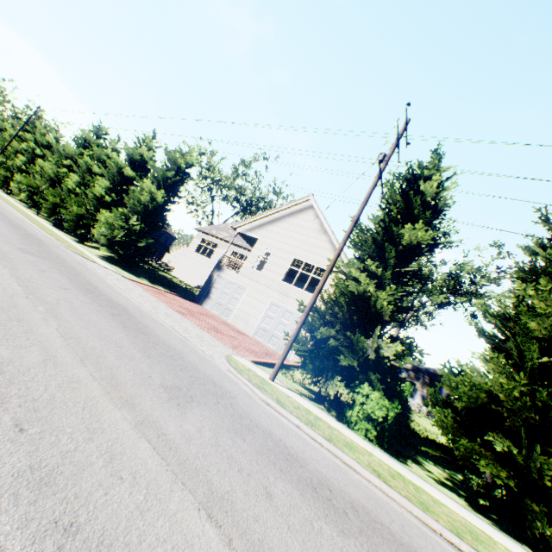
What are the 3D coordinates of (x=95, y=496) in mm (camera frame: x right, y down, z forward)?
(-1321, 1611, 2018)

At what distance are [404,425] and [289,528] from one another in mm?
15132

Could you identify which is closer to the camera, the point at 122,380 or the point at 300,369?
the point at 122,380

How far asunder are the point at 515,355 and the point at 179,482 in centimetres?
1025

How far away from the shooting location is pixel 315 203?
2031 centimetres

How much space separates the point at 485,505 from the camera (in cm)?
817

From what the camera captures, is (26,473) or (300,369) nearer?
(26,473)

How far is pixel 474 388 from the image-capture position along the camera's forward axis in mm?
9578

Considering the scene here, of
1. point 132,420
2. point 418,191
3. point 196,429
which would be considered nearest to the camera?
point 132,420

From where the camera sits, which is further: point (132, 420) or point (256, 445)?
point (256, 445)

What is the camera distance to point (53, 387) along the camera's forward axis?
2959 mm

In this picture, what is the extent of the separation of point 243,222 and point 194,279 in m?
10.6

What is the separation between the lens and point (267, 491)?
3.27 m

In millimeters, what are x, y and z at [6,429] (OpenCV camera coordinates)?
(-2106, 1196, 2156)

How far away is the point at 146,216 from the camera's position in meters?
21.0

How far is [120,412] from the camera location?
10.4 ft

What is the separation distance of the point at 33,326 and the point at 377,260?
10502 mm

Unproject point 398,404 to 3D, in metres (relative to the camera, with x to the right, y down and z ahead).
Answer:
(4.57, 4.76, 10.26)

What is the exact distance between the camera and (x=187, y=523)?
7.30 ft

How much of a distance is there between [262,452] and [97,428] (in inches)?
95.5

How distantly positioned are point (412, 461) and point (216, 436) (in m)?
9.45

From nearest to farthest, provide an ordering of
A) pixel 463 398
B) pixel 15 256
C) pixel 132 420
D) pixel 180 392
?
1. pixel 132 420
2. pixel 180 392
3. pixel 15 256
4. pixel 463 398

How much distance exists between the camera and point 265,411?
6238 mm
